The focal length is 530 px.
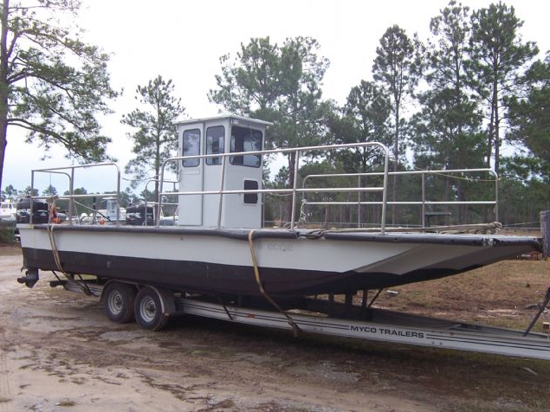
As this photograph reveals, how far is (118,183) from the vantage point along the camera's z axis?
7.94m

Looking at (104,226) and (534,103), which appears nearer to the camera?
(104,226)

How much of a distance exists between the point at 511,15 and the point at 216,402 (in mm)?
28194

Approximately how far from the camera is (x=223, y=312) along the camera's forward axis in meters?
6.95

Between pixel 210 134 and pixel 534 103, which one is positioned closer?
pixel 210 134

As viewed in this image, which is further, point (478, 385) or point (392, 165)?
point (392, 165)

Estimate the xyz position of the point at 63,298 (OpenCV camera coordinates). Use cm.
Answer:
(-427, 186, 1083)

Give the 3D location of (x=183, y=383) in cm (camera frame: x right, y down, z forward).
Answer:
(-92, 178, 532)

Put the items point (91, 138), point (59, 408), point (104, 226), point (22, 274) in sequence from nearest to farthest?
point (59, 408), point (104, 226), point (22, 274), point (91, 138)

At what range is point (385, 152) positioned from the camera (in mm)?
5066

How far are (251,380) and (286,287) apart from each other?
3.45 ft

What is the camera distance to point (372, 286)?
5.71m

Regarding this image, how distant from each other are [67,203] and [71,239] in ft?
7.20

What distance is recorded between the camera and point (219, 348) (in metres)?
6.83

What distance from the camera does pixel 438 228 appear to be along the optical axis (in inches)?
224

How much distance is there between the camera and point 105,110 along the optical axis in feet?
81.9

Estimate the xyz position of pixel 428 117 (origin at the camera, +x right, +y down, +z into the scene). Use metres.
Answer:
(8.96, -5.19, 30.80)

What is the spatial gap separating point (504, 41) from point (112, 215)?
2442 centimetres

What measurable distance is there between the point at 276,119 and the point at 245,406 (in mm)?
24592

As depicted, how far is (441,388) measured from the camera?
520 cm

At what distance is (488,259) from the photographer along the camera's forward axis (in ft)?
18.4

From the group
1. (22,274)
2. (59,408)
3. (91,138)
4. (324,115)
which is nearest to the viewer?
(59,408)

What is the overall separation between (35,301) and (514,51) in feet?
84.7
